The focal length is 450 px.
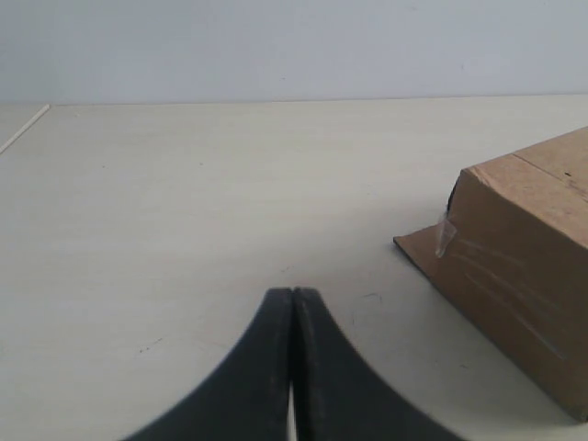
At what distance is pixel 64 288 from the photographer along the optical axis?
37.7cm

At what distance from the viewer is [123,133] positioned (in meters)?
0.614

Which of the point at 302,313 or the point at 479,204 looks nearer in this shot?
the point at 302,313

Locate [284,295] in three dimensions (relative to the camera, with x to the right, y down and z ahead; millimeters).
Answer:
(-2, 23, 111)

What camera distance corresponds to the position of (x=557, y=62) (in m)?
0.644

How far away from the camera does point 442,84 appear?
0.669 m

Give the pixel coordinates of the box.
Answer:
[524, 267]

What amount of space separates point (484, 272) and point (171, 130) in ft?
1.483

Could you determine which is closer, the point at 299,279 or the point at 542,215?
the point at 542,215

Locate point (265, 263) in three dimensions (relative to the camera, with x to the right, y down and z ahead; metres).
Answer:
(-0.023, 0.055, 0.394)

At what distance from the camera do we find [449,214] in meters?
0.324

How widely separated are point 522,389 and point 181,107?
1.860 ft

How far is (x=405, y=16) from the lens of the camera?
607mm

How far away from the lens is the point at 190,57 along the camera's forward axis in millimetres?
648

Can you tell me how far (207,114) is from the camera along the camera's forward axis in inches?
25.96

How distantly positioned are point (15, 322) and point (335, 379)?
1.170 ft

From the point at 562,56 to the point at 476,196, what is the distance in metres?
0.471

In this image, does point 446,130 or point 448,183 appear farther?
point 446,130
